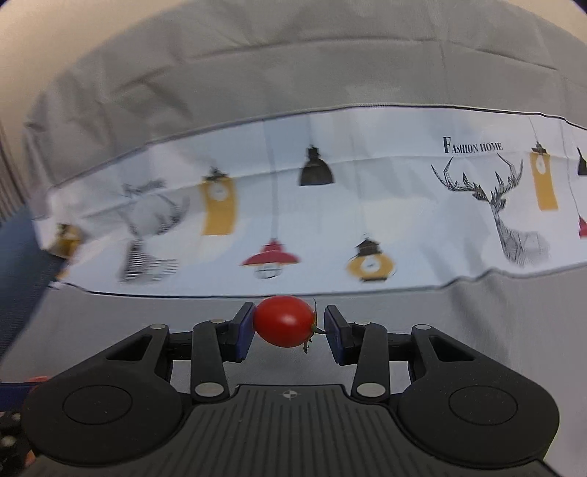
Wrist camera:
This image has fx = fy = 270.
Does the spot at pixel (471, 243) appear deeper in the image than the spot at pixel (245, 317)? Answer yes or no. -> yes
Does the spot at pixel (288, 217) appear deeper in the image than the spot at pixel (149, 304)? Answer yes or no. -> yes
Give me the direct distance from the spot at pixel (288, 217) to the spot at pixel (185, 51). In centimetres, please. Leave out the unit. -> 34.1
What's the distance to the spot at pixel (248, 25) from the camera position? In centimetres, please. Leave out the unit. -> 34.5
